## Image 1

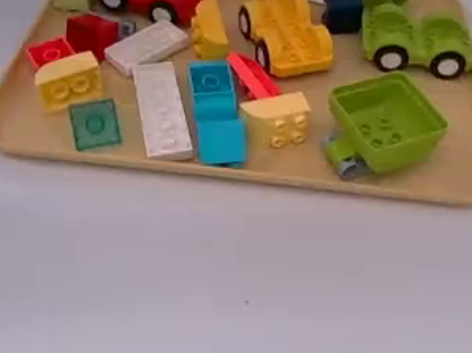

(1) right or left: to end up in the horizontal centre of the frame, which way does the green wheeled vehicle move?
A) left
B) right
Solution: A)
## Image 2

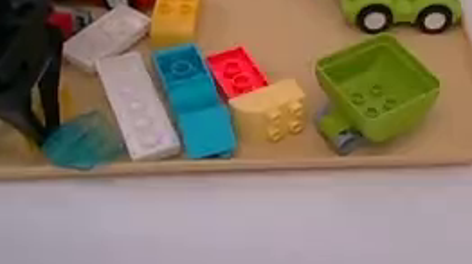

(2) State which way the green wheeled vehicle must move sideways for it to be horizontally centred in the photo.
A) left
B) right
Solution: A)
